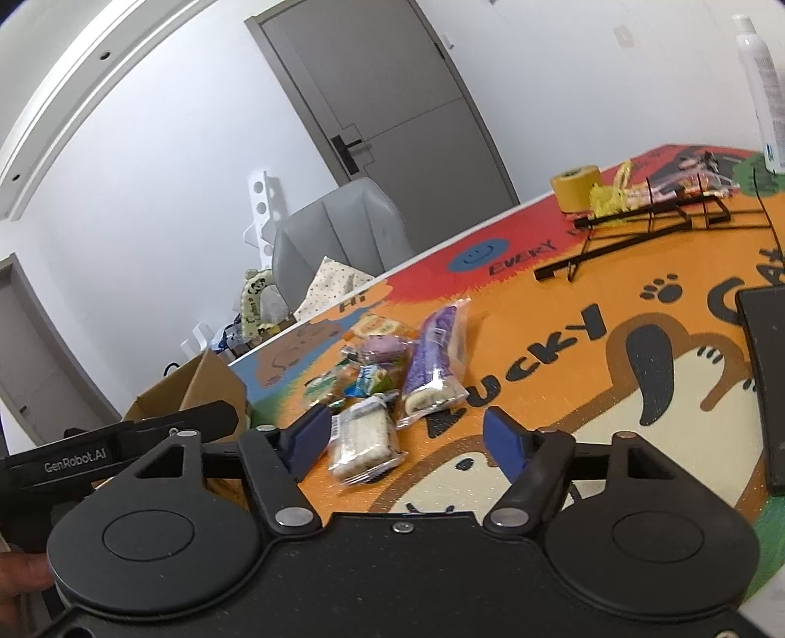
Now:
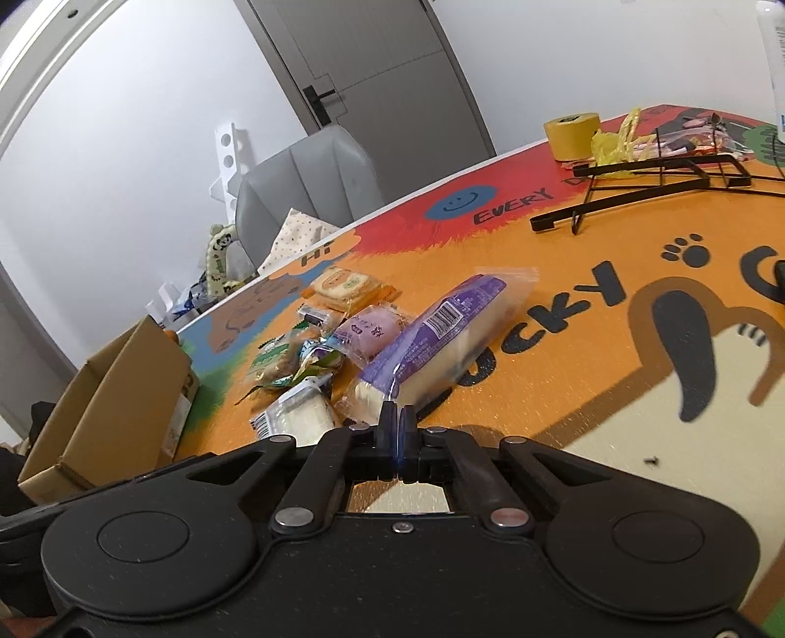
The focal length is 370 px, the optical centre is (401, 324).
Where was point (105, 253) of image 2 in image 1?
[140, 292]
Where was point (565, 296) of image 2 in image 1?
[558, 334]
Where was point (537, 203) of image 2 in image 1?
[543, 255]
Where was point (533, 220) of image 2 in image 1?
[536, 271]
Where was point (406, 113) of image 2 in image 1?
[430, 161]
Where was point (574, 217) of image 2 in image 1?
[570, 267]
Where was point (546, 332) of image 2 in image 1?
[540, 364]
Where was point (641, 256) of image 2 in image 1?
[623, 297]
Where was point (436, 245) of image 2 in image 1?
[457, 294]
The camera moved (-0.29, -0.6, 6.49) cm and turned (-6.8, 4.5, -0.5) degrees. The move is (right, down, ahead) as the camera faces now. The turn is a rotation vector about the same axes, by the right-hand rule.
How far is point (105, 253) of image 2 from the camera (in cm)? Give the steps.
In image 1: (140, 292)
Lens distortion: too large to triangulate
Depth ≈ 172.5 cm
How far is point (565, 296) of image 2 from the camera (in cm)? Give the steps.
In image 1: (558, 334)
Lens distortion: too large to triangulate
Depth ≈ 22.8 cm
